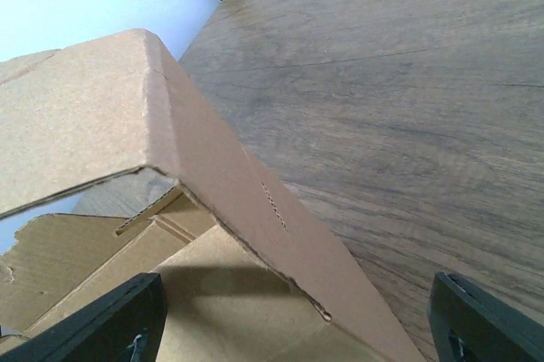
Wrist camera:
Give me the depth of the box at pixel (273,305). Reply in plain English. -> It's about 0.093 meters away.
Exercise: find the lateral displacement from the fingertips to the box. Reply in plain English. -> Should be 0.006 meters left.
